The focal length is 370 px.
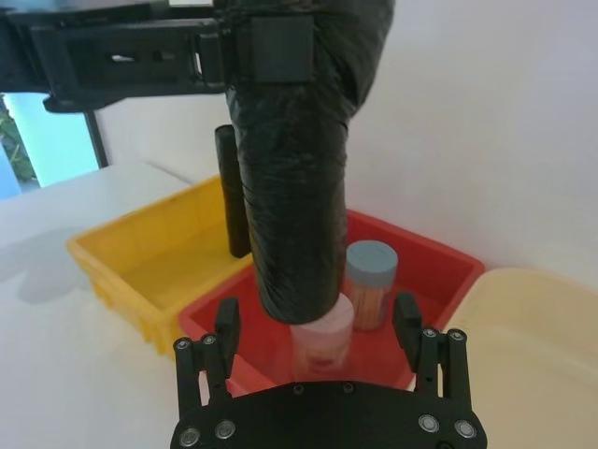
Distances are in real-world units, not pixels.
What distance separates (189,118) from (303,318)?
1.617 feet

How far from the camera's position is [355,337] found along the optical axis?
14.30 inches

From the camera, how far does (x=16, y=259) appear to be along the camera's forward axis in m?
0.448

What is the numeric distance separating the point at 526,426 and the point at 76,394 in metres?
0.377

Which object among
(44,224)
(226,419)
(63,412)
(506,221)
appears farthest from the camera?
(44,224)

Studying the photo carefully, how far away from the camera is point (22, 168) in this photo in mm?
1529

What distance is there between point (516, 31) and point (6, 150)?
1796mm

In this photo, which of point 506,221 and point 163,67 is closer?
point 163,67

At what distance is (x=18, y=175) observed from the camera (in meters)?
1.504

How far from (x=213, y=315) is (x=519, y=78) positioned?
324mm

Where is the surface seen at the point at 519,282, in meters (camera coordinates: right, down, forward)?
(0.207, 0.055, 0.345)

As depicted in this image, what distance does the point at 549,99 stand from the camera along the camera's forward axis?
29.2cm

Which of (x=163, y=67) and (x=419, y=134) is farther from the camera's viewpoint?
(x=419, y=134)

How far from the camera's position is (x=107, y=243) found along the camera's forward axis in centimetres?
40.7

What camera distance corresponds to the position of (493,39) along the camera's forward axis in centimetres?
30.0

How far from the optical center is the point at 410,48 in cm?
34.5

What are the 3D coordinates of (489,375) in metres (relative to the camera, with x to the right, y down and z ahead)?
(0.170, 0.137, 0.329)
